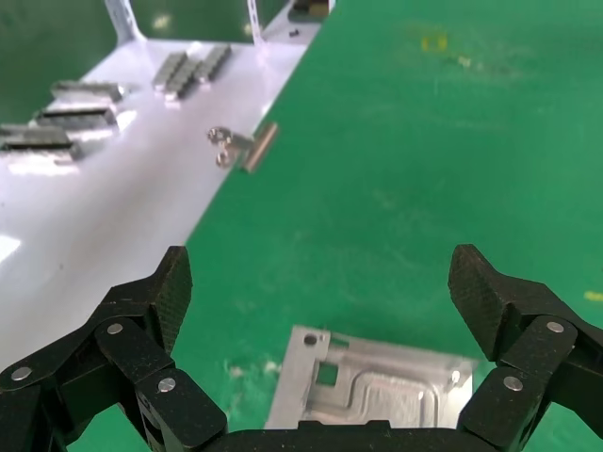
Point 7,207 — depth in centimeters? Answer: 52.9 cm
please estimate depth for point 584,186
In centimeters, please. Answer: 34.2 cm
How far back is point 521,213 relative to point 46,363, as seen by the camera in centimeters? Answer: 23.4 cm
Hey, which is nearer the camera, point 40,400 or point 391,139? Answer: Point 40,400
What's the depth of point 321,44 in this frame in centimeters? Answer: 52.7 cm
